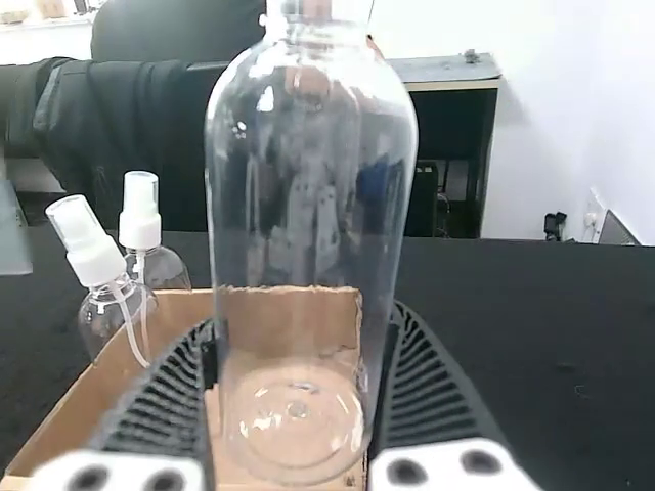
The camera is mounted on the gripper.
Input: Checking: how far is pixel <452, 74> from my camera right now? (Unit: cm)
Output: 151.0 centimeters.
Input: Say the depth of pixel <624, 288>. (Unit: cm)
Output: 35.0 centimeters.
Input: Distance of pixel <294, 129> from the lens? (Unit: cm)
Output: 8.3 centimeters.
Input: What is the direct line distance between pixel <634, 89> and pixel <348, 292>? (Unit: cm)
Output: 117.4 centimeters.
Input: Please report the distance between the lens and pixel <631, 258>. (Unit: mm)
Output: 378 millimeters.
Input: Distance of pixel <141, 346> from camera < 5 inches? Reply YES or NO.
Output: NO.
